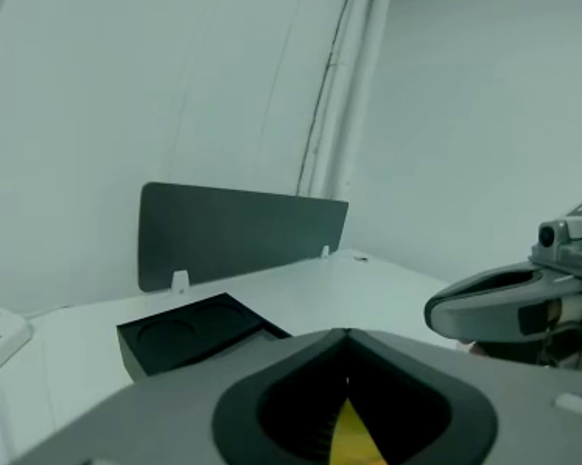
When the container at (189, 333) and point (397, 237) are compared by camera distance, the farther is point (397, 237).
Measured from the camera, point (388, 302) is 66.7 cm away.
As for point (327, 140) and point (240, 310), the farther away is point (327, 140).
